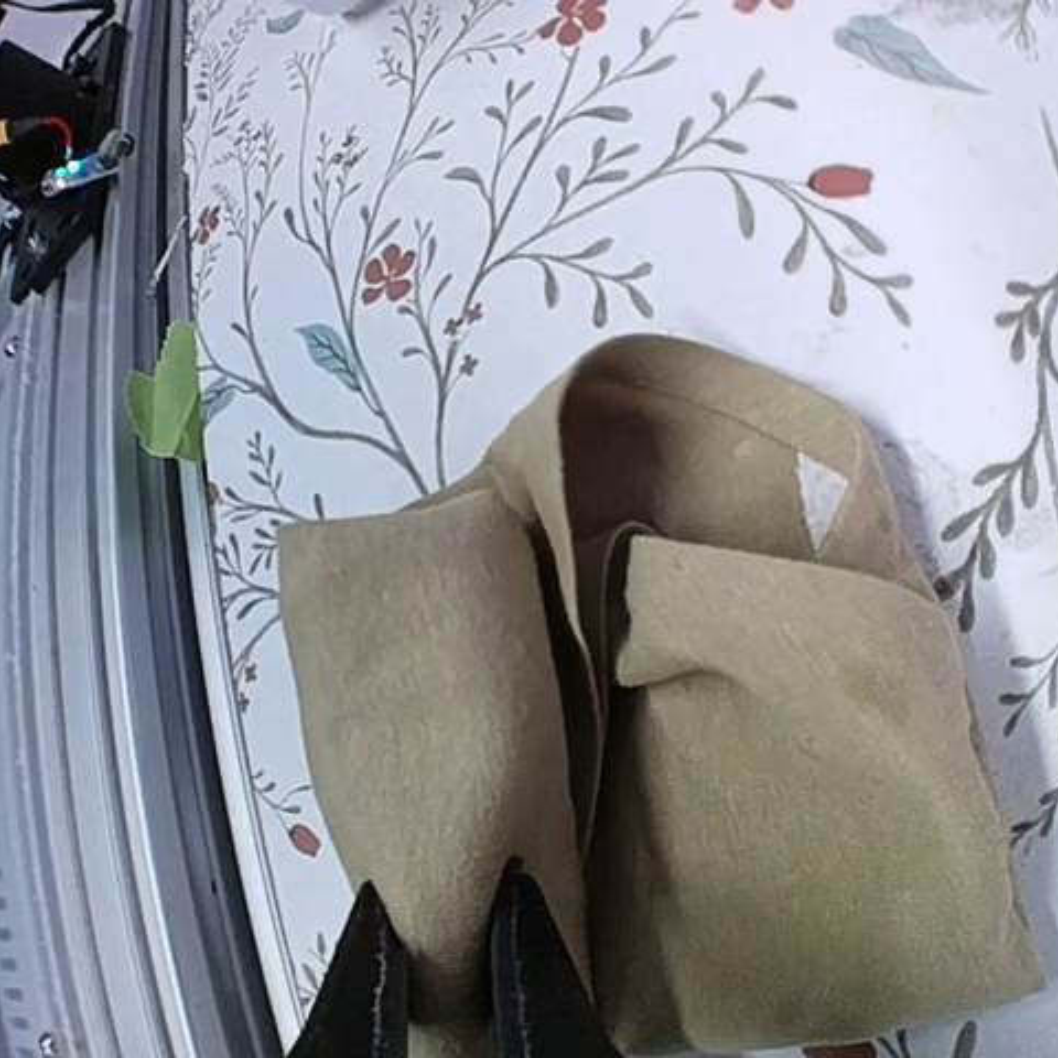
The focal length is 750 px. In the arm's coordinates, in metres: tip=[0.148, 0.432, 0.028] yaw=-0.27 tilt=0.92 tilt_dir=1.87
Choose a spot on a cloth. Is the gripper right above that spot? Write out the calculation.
Cloth: pixel (646, 662)
Spot straight below the gripper: (452, 908)
Gap right in the picture ~ 0.027 m
Gap up in the picture ~ 0.032 m
Picture right, in the arm's axes = (cos(yaw), sin(yaw)) = (cos(-0.27), sin(-0.27)) = (0.964, -0.267)
Picture up, in the arm's axes = (-sin(yaw), cos(yaw)) = (0.267, 0.964)
Move = gap right * picture right + gap up * picture up = 0.027 * (0.964, -0.267) + 0.032 * (0.267, 0.964) = (0.035, 0.024) m
Goal = tip + move = (0.148, 0.432) + (0.035, 0.024) = (0.183, 0.456) m
Length of the move = sqrt(0.035**2 + 0.024**2) = 0.042 m
Lined up (within 0.02 m)? 0.042 >= 0.02, so no
